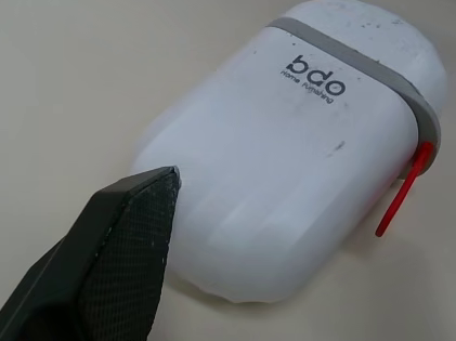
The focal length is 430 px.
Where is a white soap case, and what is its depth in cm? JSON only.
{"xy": [289, 142], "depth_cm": 11.2}
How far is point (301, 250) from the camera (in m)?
0.101
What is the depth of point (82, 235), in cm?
6.5
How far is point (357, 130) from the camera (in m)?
0.115
